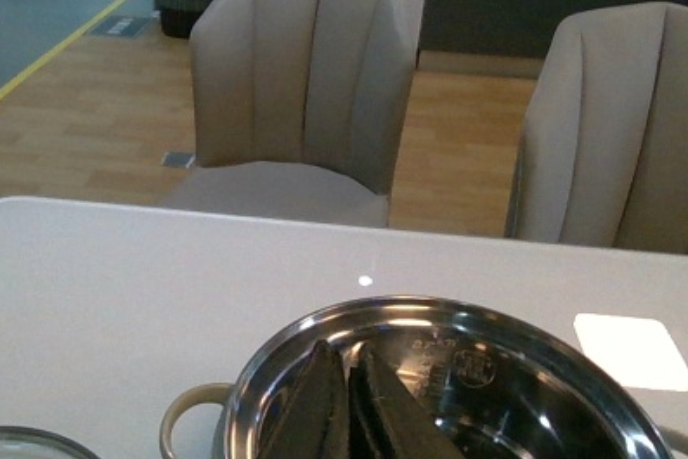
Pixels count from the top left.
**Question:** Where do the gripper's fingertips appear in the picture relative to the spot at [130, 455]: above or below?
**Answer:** The gripper's fingertips appear above the spot at [130, 455] in the picture.

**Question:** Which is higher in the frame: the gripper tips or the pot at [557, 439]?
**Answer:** In the frame, the gripper tips appear higher than the pot at [557, 439].

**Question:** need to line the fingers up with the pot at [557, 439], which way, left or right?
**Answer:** I'd say right.

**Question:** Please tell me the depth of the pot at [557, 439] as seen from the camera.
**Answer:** I'd say 42.0 centimetres.

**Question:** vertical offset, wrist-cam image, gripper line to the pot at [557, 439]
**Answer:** Should be 25.7 centimetres down.

